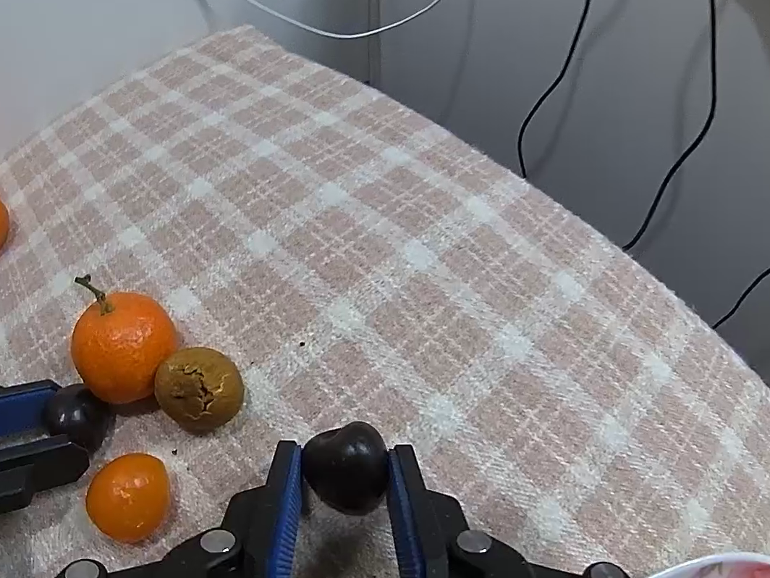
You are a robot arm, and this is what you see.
Q: Where should a robot be, left or right of the brown kiwi, to push it away from the side edge of the picture it's nearest?
A. right
B. left
A: B
Q: To set a cup down right next to the brown kiwi, which side of the image should it go on, right or left?
A. left
B. right
A: A
Q: Which half, top or bottom, does the small tangerine located at <128, 495> occupy after the frame is given a three-quarter turn anticlockwise?
A. bottom
B. top
A: B
